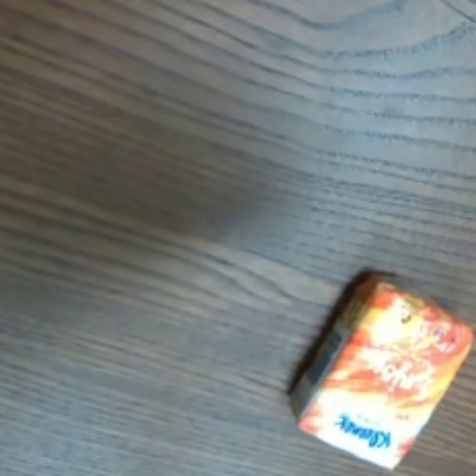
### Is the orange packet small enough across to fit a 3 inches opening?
Yes.

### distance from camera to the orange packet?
11 inches.

